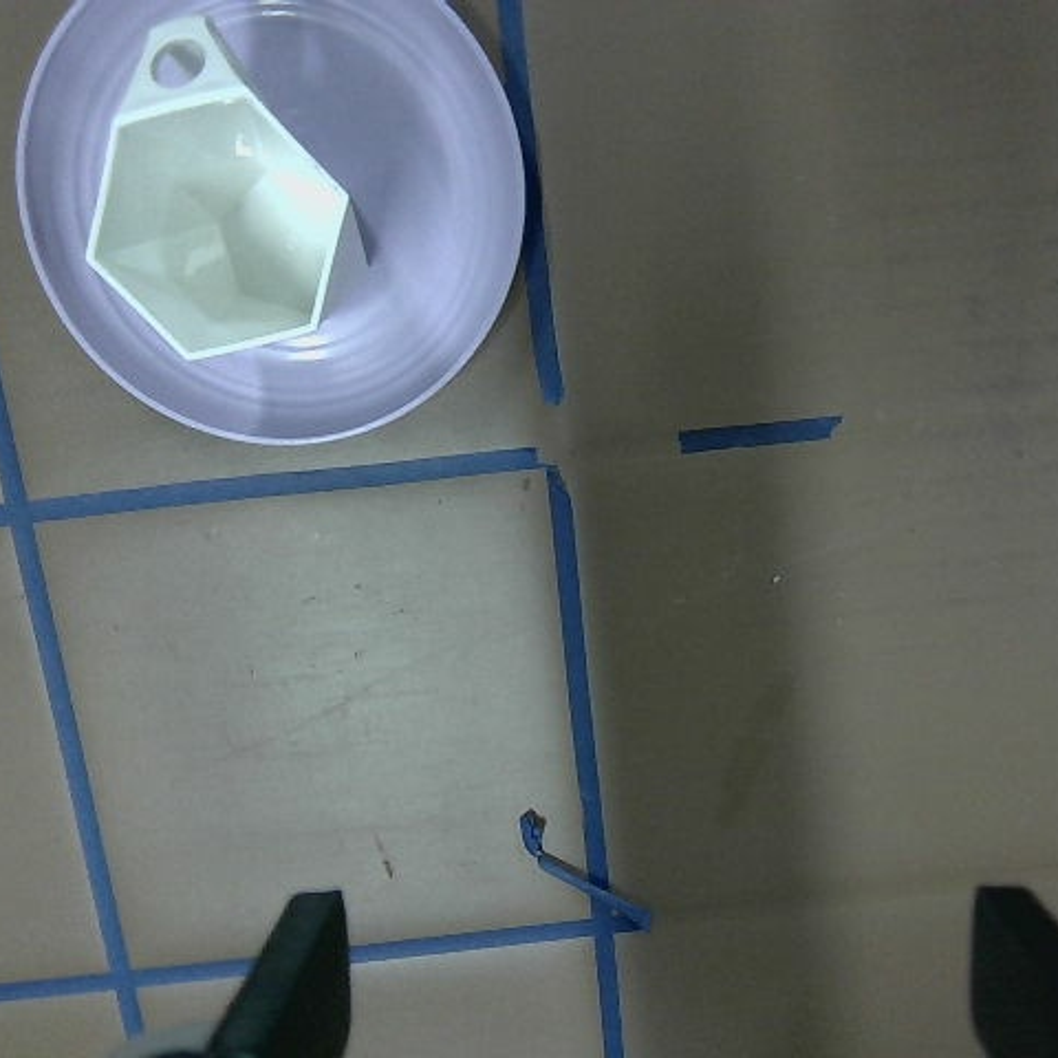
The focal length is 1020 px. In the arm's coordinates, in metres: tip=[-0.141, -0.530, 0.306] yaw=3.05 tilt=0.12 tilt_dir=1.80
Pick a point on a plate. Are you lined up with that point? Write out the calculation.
Plate: pixel (386, 89)
Going straight down, the gripper lands at: (586, 510)
Offset right in the image: about -0.081 m
Offset up in the image: about 0.178 m
Image right, in the arm's axes = (cos(yaw), sin(yaw)) = (cos(3.05), sin(3.05)) = (-0.996, 0.091)
Image up, in the arm's axes = (-sin(yaw), cos(yaw)) = (-0.091, -0.996)
Move = offset right * image right + offset up * image up = -0.081 * (-0.996, 0.091) + 0.178 * (-0.091, -0.996) = (0.064, -0.185) m
Goal = tip + move = (-0.141, -0.530) + (0.064, -0.185) = (-0.077, -0.715) m
Distance to move = sqrt(0.064^2 + (-0.185)^2) = 0.196 m
Lined up (within 0.02 m)? 0.196 >= 0.02, so no
